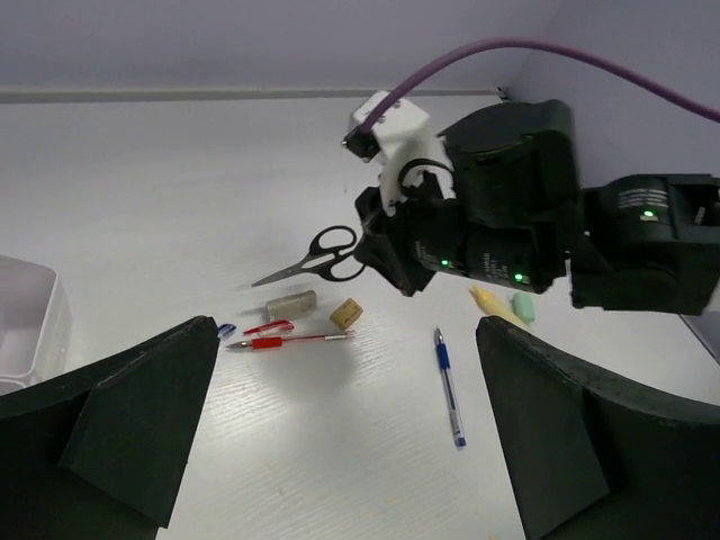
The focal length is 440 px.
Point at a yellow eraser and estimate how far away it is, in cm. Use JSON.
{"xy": [349, 312], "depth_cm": 48.3}
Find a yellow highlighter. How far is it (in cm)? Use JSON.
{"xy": [491, 304], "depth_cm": 56.4}
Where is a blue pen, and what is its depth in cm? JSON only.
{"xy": [441, 349], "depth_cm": 50.3}
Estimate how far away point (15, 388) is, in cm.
29.3
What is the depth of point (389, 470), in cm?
41.6
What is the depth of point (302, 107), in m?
0.668
